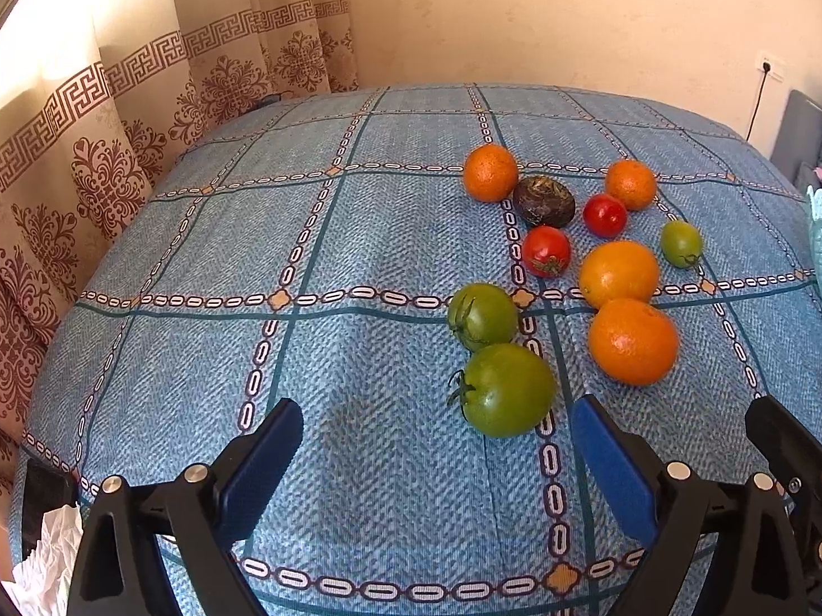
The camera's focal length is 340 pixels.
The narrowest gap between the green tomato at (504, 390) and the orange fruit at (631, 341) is 1 in.
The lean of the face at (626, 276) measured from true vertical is 58°.
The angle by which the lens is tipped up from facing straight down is 38°.
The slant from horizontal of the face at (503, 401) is 34°.
